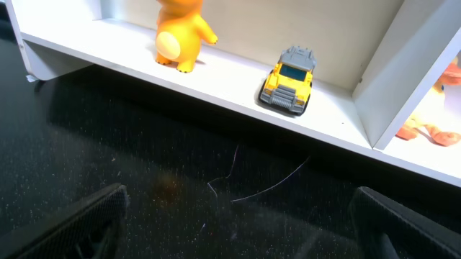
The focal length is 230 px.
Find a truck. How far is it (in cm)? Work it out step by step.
Pixel: (289, 81)
Opposite edges: (271, 70), (311, 85)
Apparent span = √((311 - 271)² + (85 - 70)²) = 43 px
True span ≈ 5.4 cm
Depth = focal length · true span / apparent span = 230 · 5.4 / 43 = 28.9 cm
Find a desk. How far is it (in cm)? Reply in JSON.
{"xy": [144, 165], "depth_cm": 30.8}
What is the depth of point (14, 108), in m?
0.346
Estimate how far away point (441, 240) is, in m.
0.056
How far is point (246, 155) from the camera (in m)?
0.372
